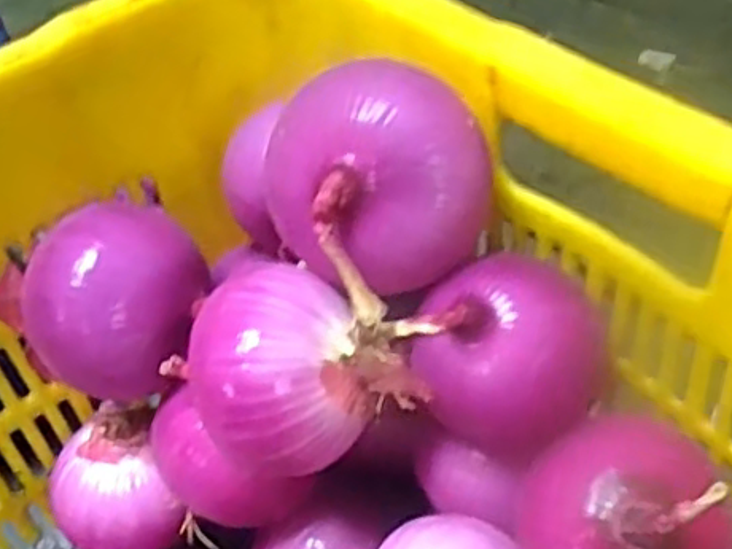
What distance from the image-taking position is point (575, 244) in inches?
14.25

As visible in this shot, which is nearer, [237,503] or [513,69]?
[513,69]

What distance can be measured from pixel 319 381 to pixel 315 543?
0.116 m

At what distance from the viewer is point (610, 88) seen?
32.2 centimetres

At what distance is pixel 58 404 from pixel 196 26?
0.672 feet

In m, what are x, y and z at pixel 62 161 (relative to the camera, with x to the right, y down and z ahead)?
(-0.137, -0.051, 0.423)

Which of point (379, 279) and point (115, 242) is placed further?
point (115, 242)

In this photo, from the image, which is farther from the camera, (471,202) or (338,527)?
(338,527)

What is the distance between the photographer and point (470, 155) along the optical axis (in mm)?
346

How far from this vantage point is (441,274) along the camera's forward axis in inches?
13.91

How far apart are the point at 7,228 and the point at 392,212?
0.620 ft

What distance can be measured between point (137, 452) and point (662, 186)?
10.72 inches

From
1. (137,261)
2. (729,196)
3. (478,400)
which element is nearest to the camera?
(729,196)

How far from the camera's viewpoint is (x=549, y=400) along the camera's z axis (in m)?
0.350

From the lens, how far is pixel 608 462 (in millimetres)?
332

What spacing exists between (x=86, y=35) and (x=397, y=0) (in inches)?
5.37

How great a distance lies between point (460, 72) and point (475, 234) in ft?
0.208

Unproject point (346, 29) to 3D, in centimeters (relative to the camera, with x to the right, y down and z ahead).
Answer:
(-0.9, -10.7, 40.4)

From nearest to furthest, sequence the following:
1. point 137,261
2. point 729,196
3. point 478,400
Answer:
point 729,196 < point 478,400 < point 137,261

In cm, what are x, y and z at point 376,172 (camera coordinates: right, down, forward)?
(0.4, -3.7, 33.7)

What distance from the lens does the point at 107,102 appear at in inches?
16.67

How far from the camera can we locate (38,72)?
39.6 cm

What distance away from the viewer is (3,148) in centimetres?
40.1
